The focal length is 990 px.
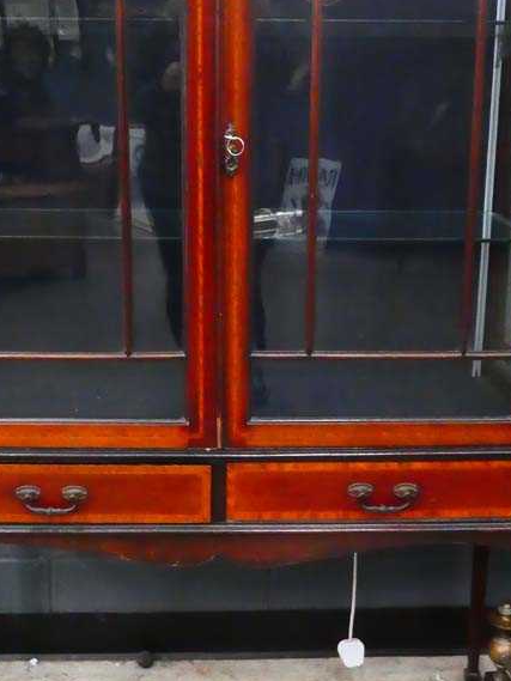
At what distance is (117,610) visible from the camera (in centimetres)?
219

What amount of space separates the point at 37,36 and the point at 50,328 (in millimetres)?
457

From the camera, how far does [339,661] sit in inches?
87.2

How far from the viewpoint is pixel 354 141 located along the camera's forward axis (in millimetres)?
1567

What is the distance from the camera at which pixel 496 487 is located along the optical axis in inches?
62.9

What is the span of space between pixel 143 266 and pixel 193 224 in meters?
0.12

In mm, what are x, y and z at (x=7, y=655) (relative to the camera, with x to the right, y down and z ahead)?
(-550, 697, 2192)

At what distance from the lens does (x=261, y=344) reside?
5.09ft

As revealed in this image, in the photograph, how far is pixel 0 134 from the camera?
152 cm

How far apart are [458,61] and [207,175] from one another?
17.2 inches

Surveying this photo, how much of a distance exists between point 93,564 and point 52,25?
118 cm

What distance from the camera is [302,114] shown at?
4.94ft

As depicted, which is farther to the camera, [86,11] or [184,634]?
[184,634]

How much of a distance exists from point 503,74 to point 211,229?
50cm

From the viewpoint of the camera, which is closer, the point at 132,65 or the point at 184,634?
the point at 132,65

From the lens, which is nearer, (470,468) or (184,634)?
(470,468)

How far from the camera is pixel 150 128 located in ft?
4.91

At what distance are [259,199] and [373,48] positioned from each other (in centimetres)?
31

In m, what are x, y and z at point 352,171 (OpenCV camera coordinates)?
(0.15, -0.27, 1.58)

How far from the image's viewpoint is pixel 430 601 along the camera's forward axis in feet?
7.36

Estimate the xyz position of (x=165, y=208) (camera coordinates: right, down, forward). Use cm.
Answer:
(-14, -20, 152)
